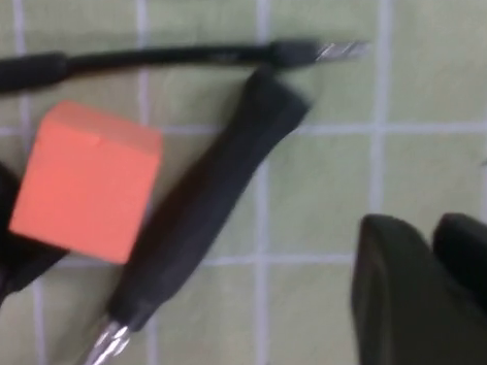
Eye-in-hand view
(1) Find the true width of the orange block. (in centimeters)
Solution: about 3.5 cm
